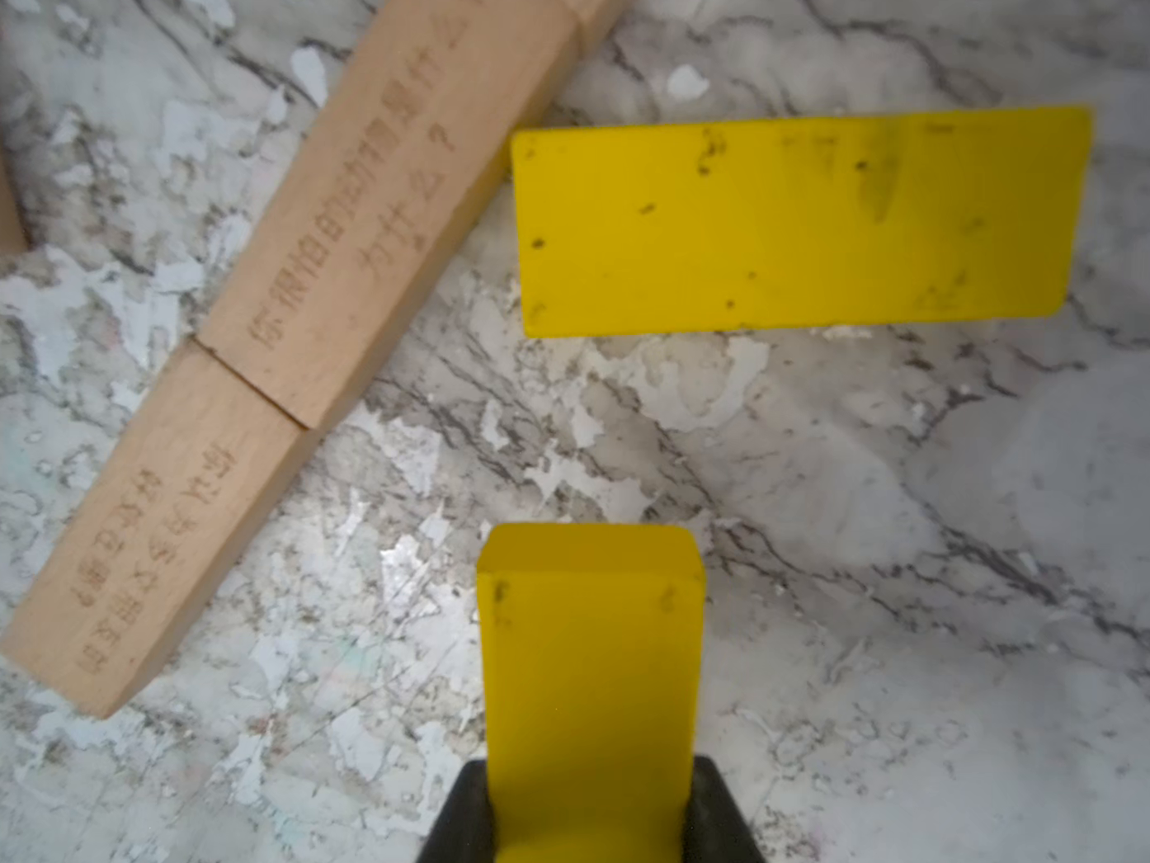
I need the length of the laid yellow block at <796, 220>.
9.1 cm
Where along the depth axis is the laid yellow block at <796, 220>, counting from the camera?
9.1 cm
